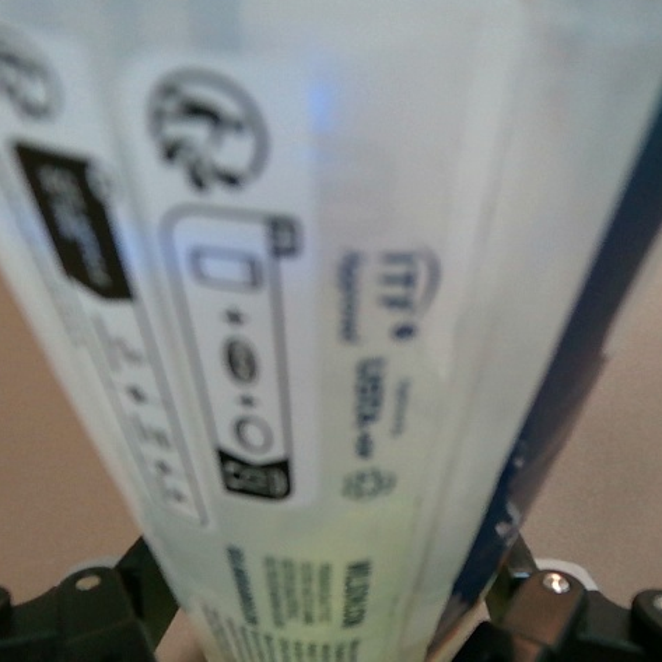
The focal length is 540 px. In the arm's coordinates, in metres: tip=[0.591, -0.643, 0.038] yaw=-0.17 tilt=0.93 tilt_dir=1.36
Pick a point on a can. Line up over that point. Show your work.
Can: at (342, 270)
Spot straight below the gripper: (338, 593)
Gap right in the picture ≈ 0.002 m
Gap up in the picture ≈ -0.034 m (as if seen from straight overhead; perspective puts the point's pixel above the landing spot)
Picture right, in the arm's axes = (cos(yaw), sin(yaw)) = (cos(-0.17), sin(-0.17)) = (0.986, -0.169)
Picture up, in the arm's axes = (-sin(yaw), cos(yaw)) = (0.169, 0.986)
Move = gap right * picture right + gap up * picture up = 0.002 * (0.986, -0.169) + (-0.034) * (0.169, 0.986) = (-0.004, -0.034) m
New position = tip + move = (0.591, -0.643) + (-0.004, -0.034) = (0.587, -0.677) m
Distance to move = sqrt((-0.004)^2 + (-0.034)^2) = 0.034 m
Lined up to begin with (within 0.02 m)? 0.034 >= 0.02, so no
